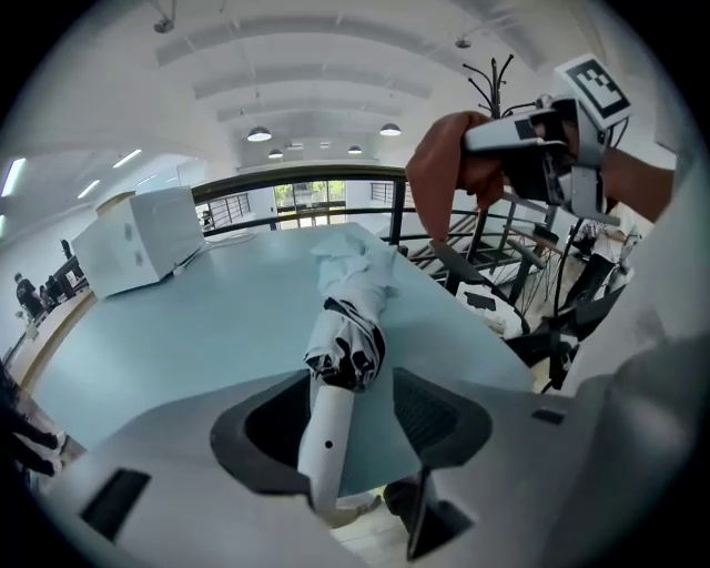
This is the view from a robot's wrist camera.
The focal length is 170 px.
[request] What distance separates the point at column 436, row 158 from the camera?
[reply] 14.4 cm
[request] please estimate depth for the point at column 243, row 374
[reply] 16.5 cm
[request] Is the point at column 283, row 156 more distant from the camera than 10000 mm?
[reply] No
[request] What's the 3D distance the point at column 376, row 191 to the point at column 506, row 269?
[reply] 500.3 cm
